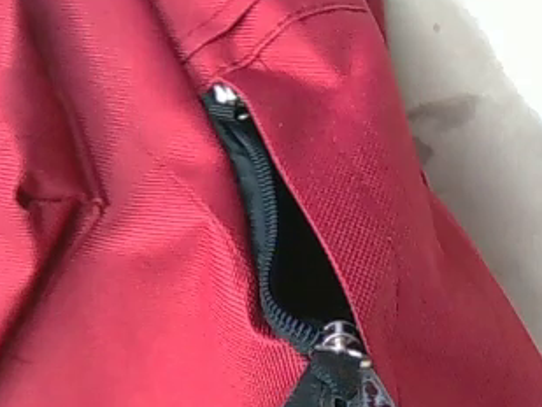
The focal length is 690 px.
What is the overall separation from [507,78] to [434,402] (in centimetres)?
15.4

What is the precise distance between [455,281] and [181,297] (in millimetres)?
74

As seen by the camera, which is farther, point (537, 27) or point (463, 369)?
point (537, 27)

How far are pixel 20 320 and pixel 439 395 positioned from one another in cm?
12.8

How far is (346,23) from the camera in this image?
0.189 meters

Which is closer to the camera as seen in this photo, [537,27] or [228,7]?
[228,7]

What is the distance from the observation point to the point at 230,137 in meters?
0.180

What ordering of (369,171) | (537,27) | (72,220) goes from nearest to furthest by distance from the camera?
(369,171) → (72,220) → (537,27)

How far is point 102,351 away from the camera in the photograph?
0.675 feet

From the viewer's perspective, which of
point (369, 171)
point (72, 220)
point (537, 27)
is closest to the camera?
point (369, 171)

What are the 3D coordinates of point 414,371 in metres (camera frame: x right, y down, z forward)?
(0.036, 0.042, 0.168)

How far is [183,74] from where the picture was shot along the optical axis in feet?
0.633

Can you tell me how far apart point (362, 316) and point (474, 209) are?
6.05 inches

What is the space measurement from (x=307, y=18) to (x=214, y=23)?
0.024 metres

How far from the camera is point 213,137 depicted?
182mm

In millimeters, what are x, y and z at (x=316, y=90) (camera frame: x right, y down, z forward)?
(12, -28, 178)

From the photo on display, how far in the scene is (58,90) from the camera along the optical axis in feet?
0.669

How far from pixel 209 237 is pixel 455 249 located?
7.1 cm

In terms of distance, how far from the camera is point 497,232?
0.276 m

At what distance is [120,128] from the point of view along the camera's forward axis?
0.193 metres

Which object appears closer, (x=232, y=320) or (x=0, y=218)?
(x=232, y=320)

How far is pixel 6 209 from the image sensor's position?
0.647 feet

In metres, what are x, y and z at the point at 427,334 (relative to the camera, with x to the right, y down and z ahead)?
(0.040, 0.033, 0.172)
